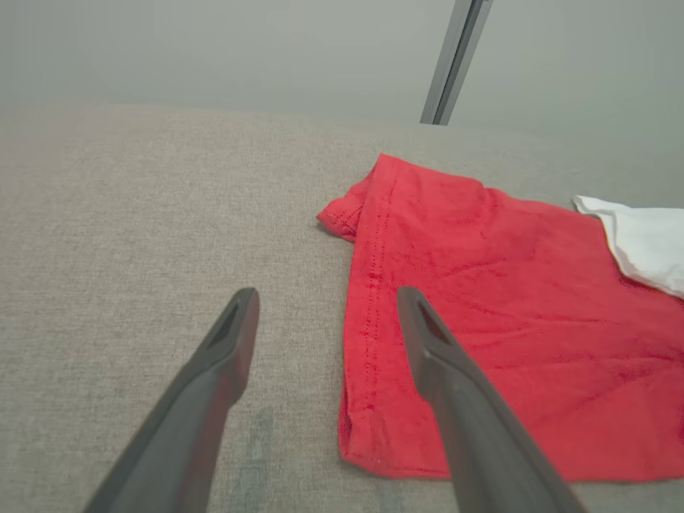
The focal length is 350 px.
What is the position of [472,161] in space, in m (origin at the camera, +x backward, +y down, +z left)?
(-0.341, -0.091, -0.125)

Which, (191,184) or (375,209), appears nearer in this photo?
(375,209)

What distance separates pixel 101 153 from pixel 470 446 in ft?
1.076

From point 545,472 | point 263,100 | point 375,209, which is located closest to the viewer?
point 545,472

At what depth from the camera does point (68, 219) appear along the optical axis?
0.213 m

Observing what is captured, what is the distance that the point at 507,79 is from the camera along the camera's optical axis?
27.31 inches

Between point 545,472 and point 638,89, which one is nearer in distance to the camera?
point 545,472

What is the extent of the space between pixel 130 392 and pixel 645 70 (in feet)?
3.284

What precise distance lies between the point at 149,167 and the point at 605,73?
856mm

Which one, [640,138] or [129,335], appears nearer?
[129,335]

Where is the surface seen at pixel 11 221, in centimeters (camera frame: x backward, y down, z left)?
(-20.7, -2.2, 20.6)

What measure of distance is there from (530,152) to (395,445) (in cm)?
36.3

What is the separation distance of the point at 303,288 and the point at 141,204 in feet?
0.424

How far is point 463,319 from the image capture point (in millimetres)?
183

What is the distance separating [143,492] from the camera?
49mm

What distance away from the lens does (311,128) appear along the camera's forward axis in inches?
14.16

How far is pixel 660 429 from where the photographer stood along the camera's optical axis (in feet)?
0.521

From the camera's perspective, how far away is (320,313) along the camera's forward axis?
185mm

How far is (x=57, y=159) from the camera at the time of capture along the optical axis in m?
0.264

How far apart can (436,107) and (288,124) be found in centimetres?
45.9

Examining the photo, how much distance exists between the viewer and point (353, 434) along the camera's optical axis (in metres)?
0.136

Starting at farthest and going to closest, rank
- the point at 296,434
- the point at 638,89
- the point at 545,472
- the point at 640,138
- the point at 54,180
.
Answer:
the point at 640,138
the point at 638,89
the point at 54,180
the point at 296,434
the point at 545,472

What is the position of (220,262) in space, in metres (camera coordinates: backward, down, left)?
(-0.201, 0.004, 0.071)
